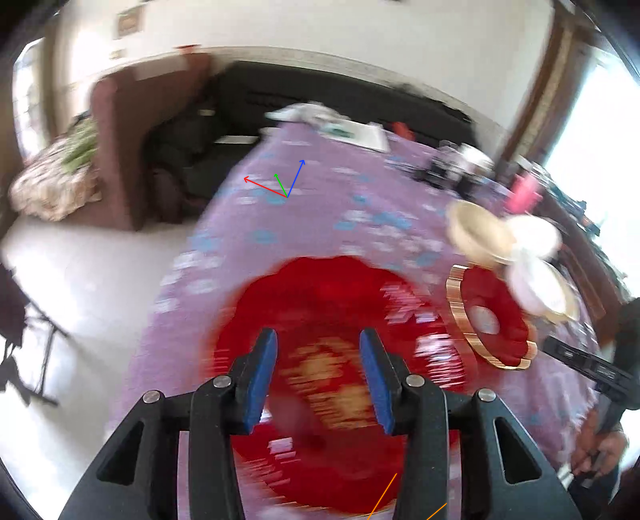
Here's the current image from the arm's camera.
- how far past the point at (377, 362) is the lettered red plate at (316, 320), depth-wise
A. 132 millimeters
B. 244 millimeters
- A. 132 millimeters
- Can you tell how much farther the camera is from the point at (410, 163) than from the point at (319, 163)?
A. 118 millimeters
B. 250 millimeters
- A. 118 millimeters
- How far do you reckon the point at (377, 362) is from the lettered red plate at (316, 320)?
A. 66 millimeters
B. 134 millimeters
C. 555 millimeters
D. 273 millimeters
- B. 134 millimeters
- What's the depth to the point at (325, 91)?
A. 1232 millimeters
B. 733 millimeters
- A. 1232 millimeters
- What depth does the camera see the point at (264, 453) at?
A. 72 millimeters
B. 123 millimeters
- B. 123 millimeters
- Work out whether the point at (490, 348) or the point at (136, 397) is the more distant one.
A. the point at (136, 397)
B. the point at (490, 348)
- B. the point at (490, 348)
